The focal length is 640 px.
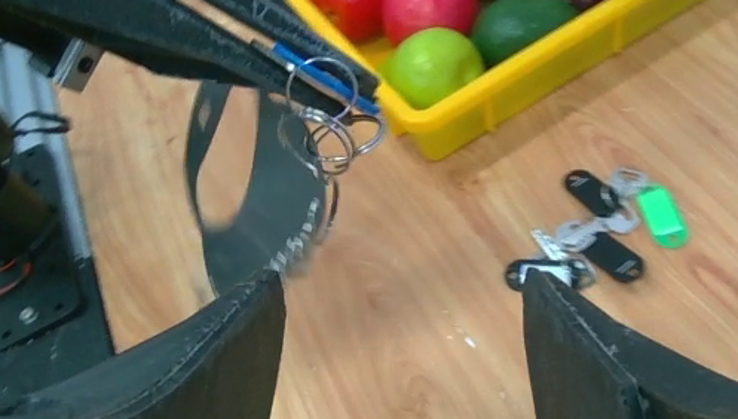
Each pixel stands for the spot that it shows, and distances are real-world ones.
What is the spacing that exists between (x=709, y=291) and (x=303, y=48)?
31.8 cm

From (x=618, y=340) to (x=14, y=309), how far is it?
49.4 centimetres

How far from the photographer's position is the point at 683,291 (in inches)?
14.85

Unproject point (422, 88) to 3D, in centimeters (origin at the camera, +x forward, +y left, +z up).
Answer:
(44.7, -3.8, 8.5)

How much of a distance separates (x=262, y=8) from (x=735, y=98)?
41.5 centimetres

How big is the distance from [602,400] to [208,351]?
57 millimetres

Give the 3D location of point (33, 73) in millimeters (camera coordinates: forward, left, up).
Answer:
(676, 346, 141)

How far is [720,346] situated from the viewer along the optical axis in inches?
13.91

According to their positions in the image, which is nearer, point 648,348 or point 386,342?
point 648,348

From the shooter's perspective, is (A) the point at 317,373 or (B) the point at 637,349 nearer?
(B) the point at 637,349

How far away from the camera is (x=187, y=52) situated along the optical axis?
16.3cm

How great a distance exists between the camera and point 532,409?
1.181 ft

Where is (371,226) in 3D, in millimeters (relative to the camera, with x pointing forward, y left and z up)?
(462, -3, -12)

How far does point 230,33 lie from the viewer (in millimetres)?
164

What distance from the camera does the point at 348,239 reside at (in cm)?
46.0

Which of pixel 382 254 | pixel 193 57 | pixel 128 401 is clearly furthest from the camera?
pixel 382 254

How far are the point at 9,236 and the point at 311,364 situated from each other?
259 mm

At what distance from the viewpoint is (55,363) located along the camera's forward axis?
1.488ft

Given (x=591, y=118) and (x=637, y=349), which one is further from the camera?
(x=591, y=118)

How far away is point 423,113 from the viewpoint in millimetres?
428

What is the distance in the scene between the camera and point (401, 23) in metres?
0.495

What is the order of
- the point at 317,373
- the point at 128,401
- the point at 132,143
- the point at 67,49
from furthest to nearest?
the point at 132,143
the point at 317,373
the point at 67,49
the point at 128,401

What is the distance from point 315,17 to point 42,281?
0.295m
